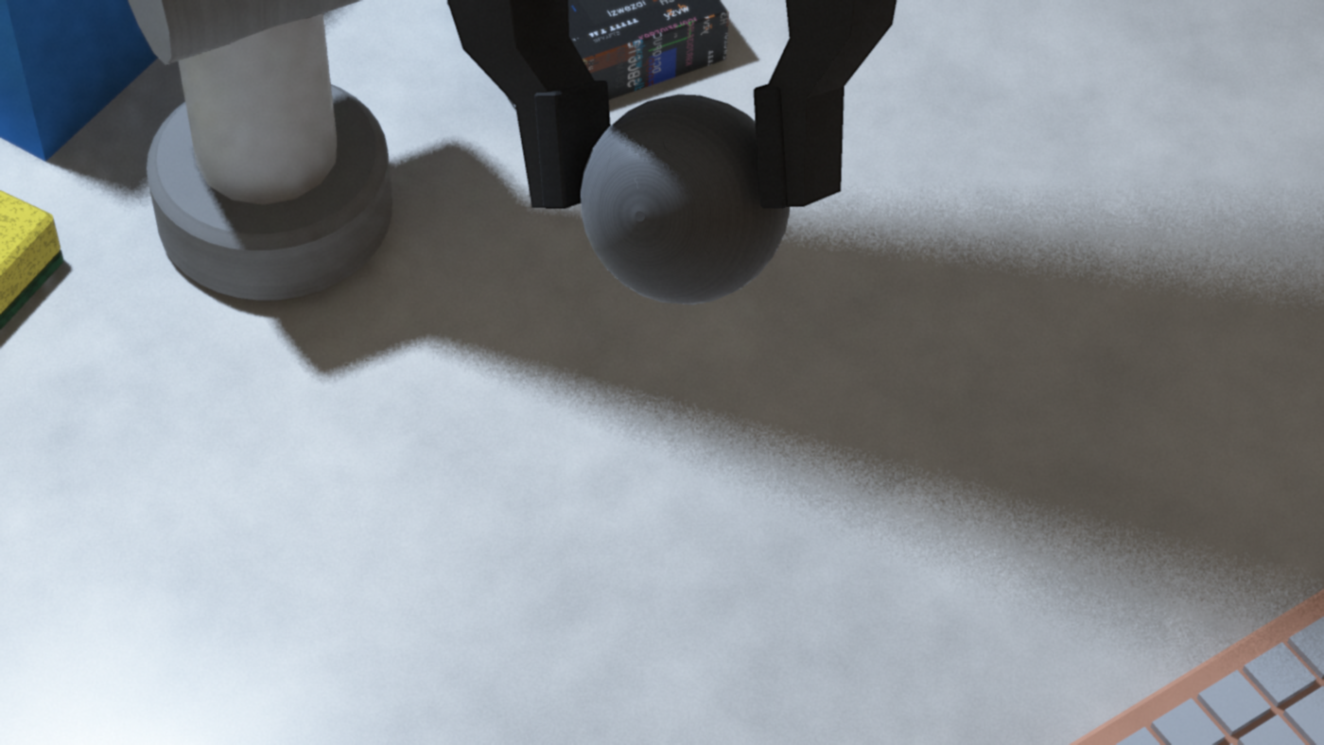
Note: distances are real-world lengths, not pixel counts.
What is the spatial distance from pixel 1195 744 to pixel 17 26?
18.35 inches

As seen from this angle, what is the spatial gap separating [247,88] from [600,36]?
6.41 inches

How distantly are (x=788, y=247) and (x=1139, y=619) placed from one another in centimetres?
19.2

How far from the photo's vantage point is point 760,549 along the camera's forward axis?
82.7 cm

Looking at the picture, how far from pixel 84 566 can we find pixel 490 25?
37.1cm

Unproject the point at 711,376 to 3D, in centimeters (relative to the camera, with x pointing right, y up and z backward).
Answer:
(1.7, -0.1, -87.0)

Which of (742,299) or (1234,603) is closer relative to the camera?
(1234,603)

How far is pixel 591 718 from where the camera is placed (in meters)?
0.786

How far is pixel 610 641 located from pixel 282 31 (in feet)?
0.735

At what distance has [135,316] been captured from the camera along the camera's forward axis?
87.9 centimetres

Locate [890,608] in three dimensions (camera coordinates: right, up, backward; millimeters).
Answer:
(75, -77, -814)

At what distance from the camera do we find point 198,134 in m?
0.853

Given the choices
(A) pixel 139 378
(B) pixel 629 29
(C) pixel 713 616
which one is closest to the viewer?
(C) pixel 713 616

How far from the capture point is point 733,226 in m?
0.490

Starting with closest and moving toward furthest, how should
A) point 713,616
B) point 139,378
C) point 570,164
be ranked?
1. point 570,164
2. point 713,616
3. point 139,378

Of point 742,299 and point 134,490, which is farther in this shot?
point 742,299

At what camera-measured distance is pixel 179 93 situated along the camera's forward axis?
94.6cm

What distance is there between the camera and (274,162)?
33.52 inches

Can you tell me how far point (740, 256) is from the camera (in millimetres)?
495

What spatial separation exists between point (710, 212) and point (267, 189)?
0.402 metres

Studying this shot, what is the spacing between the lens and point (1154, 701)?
780mm

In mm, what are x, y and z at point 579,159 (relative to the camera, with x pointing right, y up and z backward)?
(-17, 44, -512)
